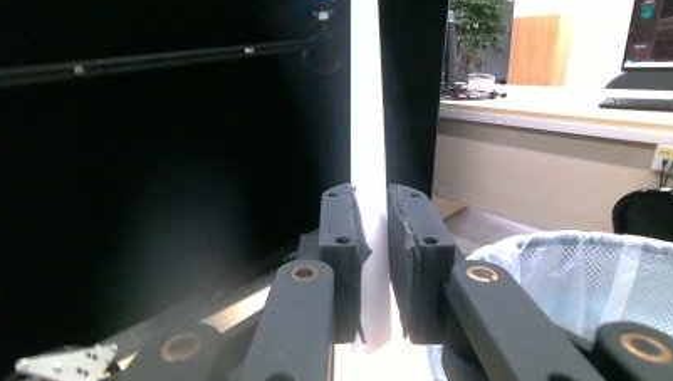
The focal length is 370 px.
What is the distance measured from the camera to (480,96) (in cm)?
179.2

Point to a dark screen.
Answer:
(663, 31)

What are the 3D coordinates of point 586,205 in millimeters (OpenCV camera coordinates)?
(959, 58, 1384)

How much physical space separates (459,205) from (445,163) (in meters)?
0.305

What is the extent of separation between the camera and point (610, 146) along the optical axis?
1.258m

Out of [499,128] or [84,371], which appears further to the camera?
[499,128]

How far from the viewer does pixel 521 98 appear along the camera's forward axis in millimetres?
1718

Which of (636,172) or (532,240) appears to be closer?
(532,240)

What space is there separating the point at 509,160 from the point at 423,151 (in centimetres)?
40.3

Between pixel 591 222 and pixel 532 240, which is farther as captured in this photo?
pixel 591 222

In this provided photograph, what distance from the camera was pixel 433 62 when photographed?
4.518 feet

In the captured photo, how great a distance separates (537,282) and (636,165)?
1.272 metres

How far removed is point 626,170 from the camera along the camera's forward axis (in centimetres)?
124.1

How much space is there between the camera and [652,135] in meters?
1.146

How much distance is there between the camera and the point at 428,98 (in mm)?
1422

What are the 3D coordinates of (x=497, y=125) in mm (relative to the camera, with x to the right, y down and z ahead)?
(696, -282, 1569)

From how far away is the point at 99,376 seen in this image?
1.302 ft

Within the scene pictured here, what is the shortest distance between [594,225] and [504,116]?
0.550 m
